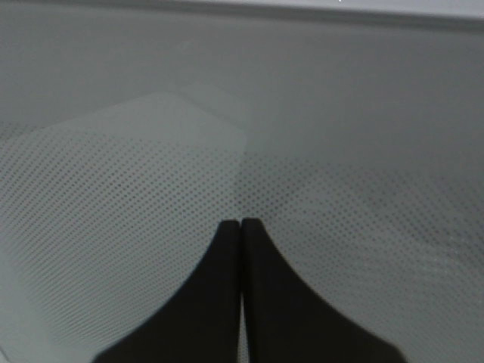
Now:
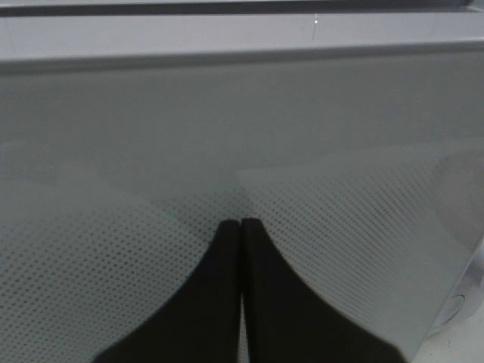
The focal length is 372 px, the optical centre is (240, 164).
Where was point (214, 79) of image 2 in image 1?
out of view
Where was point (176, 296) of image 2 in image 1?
on the gripper
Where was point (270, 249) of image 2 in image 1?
on the gripper
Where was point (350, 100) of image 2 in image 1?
out of view
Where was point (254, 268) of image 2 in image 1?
on the gripper
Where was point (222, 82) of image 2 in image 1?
out of view
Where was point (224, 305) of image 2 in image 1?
on the gripper
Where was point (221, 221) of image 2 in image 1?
moved
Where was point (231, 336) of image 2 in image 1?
on the gripper
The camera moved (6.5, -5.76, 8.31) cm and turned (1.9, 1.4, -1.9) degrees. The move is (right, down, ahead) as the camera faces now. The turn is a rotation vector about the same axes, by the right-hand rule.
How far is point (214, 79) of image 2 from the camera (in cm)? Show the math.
In image 1: out of view, so can't triangulate
Depth ≈ 10.2 cm
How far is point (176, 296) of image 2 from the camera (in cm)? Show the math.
In image 1: it moves with the camera, so can't triangulate
Depth ≈ 7.8 cm
